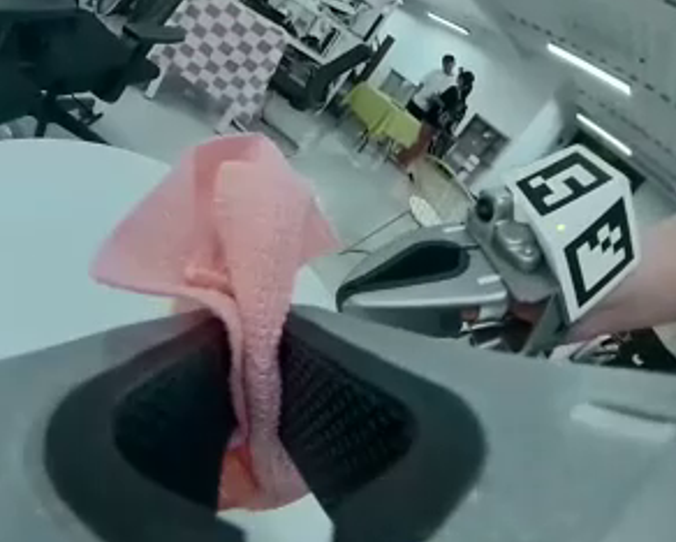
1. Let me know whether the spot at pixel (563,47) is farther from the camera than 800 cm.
no
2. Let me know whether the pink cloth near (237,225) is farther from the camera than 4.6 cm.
yes
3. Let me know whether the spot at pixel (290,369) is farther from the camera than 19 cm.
no
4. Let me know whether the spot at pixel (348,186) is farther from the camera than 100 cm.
yes
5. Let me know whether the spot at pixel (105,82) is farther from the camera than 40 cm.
yes
